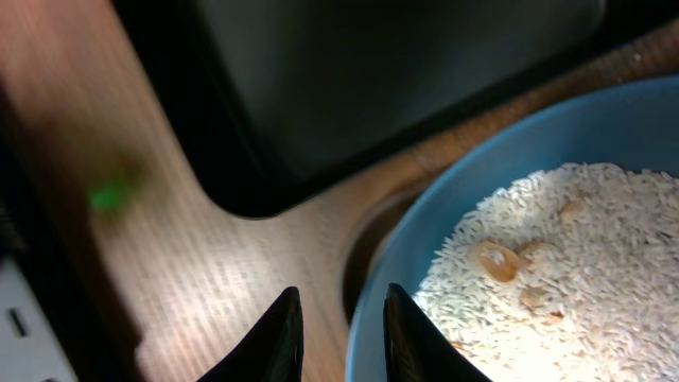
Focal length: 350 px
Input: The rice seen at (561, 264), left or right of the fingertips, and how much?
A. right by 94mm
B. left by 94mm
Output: A
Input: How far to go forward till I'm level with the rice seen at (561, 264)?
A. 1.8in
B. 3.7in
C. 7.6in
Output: A
